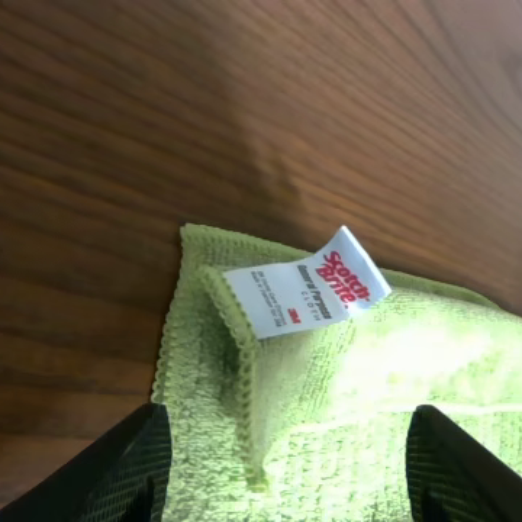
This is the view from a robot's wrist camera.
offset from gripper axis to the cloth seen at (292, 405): 0.003 m to the right and 0.023 m down.
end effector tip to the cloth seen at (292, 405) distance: 0.039 m.
